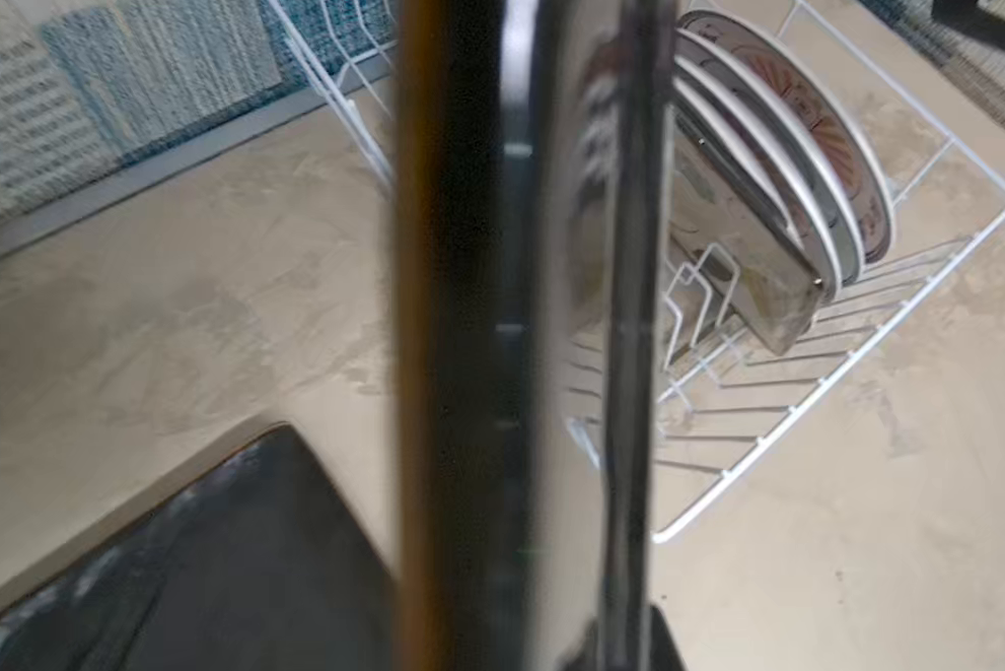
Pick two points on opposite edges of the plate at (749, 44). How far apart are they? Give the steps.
Physical size ≈ 15.3 cm
Edge pixels: (718, 12), (894, 232)
Apparent size = √((894 − 718)² + (232 − 12)²) = 282 px
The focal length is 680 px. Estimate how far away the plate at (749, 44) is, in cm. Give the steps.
Depth = focal length × physical size ÷ apparent size = 680 × 15.3 ÷ 282 = 36.9 cm
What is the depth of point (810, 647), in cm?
41.0
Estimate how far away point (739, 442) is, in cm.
46.2
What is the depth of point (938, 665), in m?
0.417
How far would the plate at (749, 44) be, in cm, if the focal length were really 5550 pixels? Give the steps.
Depth = focal length × physical size ÷ apparent size = 5550 × 15.3 ÷ 282 = 301.1 cm
